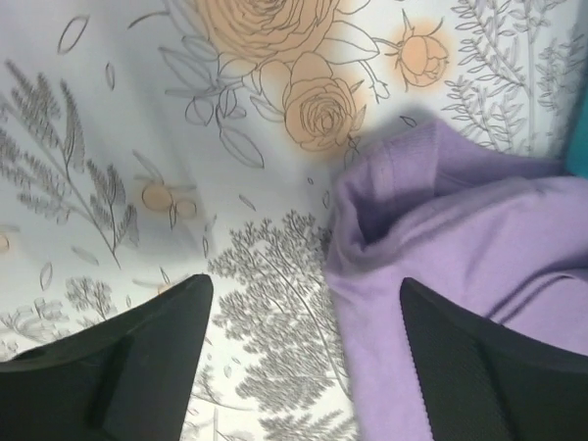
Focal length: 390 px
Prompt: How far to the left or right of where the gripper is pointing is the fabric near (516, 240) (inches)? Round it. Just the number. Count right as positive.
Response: +4

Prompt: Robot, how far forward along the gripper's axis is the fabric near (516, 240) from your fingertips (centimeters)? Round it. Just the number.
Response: 3

